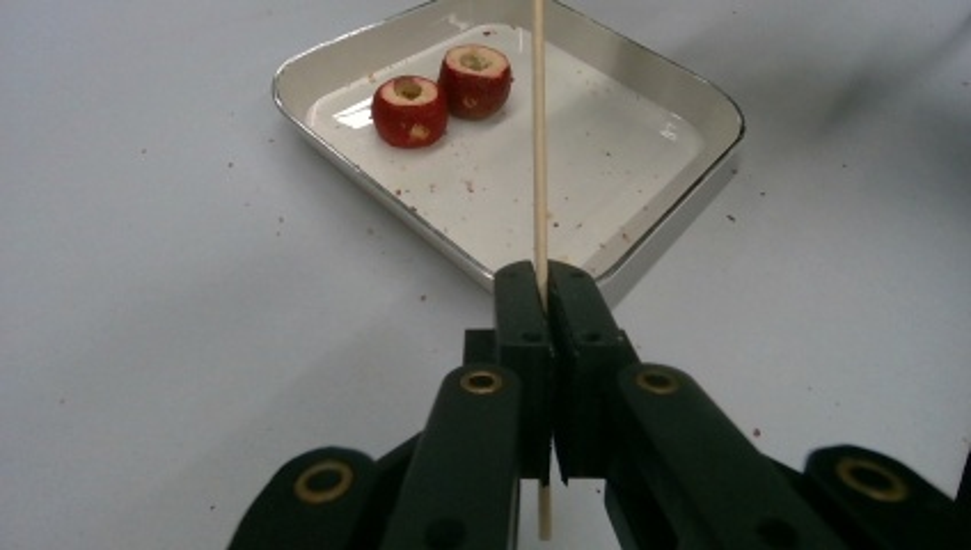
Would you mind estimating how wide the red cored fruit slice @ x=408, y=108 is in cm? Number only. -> 2.8
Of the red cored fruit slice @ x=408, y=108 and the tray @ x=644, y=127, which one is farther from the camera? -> tray
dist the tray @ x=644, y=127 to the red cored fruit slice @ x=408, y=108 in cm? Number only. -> 10.7
